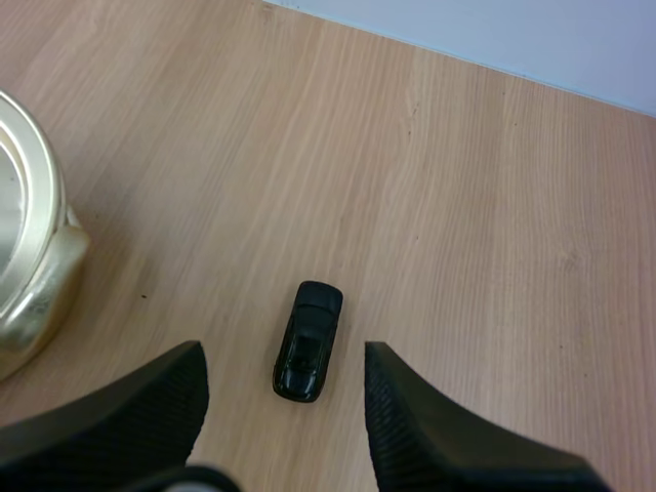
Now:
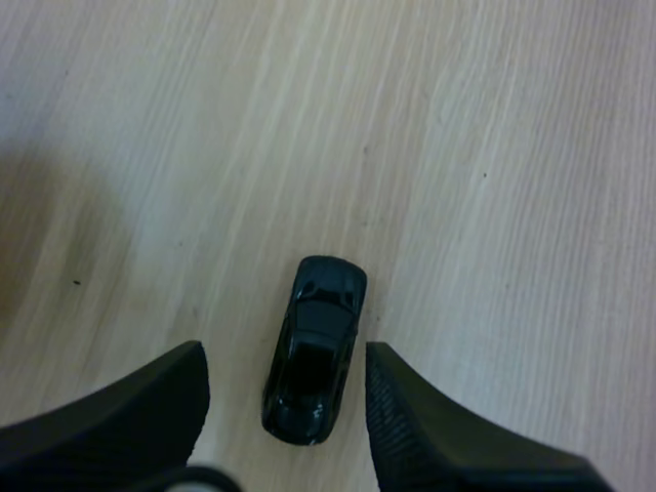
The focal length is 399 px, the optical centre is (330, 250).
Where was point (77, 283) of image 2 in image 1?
[144, 297]
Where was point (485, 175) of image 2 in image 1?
[417, 238]
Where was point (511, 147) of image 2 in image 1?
[433, 221]
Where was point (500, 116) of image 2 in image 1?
[426, 202]
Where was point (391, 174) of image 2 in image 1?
[357, 235]
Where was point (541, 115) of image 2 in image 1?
[451, 202]
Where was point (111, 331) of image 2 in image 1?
[165, 330]
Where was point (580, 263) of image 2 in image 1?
[480, 294]
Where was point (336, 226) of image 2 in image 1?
[322, 265]
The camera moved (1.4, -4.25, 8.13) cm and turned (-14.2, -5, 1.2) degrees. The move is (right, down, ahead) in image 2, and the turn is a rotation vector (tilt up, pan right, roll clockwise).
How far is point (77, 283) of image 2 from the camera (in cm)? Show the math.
Same point in image 1: (144, 297)
Lens distortion: small
Corrected for the turn = (144, 297) rotated by (14.2, 5, -1.2) degrees = (185, 201)
Parallax in x = 185 - 77 = 108 px
Pixels from centre = 185 - 330 = -145 px
Depth = (focal length * move right - pixels from centre * move ahead) / parallax = (399 * 1.4 - (-145) * 8.13) / 108 = (558.6 - (-1178.85)) / 108 = 1737.45 / 108 = 16.1 cm
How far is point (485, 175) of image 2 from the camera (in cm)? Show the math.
Same point in image 1: (417, 238)
Lens distortion: small
Corrected for the turn = (417, 238) rotated by (14.2, 5, -1.2) degrees = (457, 132)
Parallax in y = 132 - 175 = -43 px
Pixels from centre = 132 - 250 = -118 px
Depth = (focal length * move down - pixels from centre * move ahead) / parallax = (399 * (-4.25) - (-118) * 8.13) / (-43) = (-1695.75 - (-959.34)) / (-43) = -736.41 / (-43) = 17.1 cm
